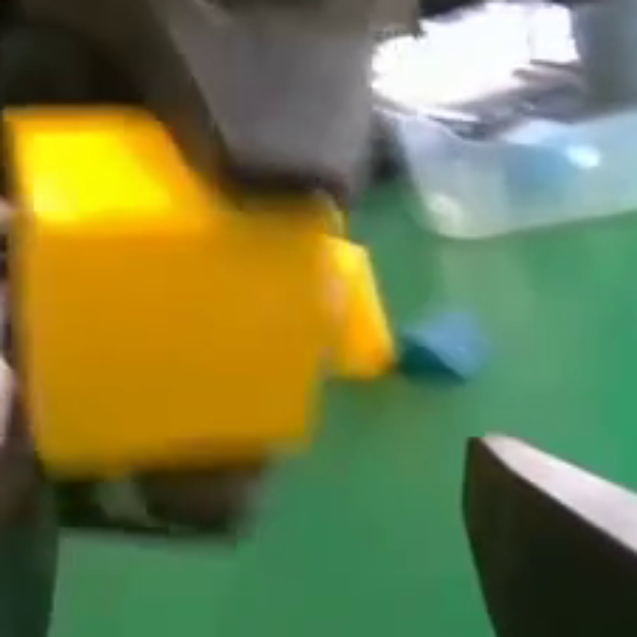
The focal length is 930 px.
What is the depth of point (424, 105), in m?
0.57
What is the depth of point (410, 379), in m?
0.44
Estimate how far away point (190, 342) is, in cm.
9.2
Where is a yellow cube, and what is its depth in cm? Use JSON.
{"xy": [173, 311], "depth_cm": 9.0}
